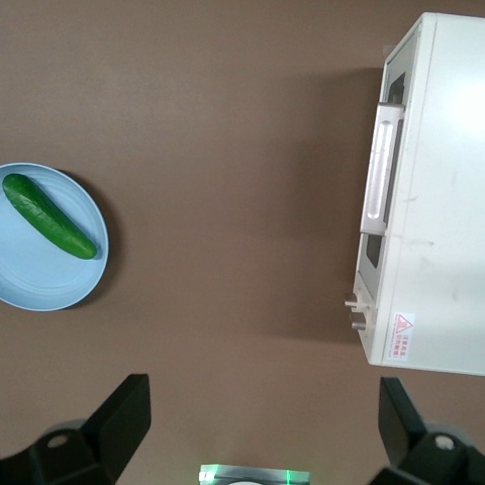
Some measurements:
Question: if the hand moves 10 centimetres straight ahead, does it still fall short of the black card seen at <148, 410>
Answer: No black card in this image

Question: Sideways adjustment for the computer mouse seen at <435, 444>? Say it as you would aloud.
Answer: Not in view

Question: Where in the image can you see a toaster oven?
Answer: <484, 193>

